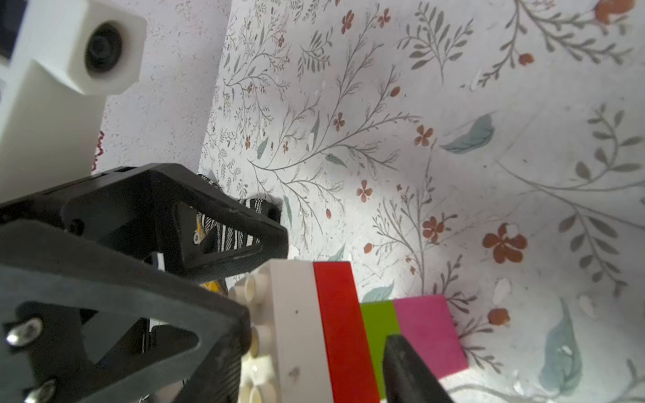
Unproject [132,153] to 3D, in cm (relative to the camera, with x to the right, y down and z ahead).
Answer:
(-39.1, -9.4, 61.2)

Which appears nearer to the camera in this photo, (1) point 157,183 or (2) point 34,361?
(2) point 34,361

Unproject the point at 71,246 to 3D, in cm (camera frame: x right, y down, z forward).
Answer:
(-7.1, 1.2, 8.6)

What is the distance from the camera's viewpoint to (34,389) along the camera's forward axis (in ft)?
0.291

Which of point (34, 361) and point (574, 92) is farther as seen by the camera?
point (574, 92)

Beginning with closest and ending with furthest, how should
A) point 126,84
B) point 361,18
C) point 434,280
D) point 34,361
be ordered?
1. point 34,361
2. point 126,84
3. point 434,280
4. point 361,18

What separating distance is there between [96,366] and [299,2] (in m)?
0.337

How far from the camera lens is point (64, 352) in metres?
0.093

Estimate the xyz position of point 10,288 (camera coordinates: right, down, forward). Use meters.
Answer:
(-0.081, 0.021, 0.078)

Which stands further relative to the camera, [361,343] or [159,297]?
[361,343]

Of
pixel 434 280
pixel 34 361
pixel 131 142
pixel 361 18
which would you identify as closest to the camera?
pixel 34 361

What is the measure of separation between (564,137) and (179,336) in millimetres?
159

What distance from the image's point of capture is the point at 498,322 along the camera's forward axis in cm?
14.1

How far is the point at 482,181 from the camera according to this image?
0.151 m

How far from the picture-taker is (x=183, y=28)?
58.0 cm

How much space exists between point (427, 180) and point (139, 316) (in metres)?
0.148

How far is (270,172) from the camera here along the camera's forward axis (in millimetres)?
342

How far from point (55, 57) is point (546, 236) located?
0.189 m

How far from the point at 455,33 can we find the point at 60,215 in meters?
0.199

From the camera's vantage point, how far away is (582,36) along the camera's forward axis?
4.81 inches

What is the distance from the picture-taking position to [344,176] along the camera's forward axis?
235mm

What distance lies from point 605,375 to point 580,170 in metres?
0.067

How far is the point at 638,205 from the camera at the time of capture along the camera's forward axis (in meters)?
0.108
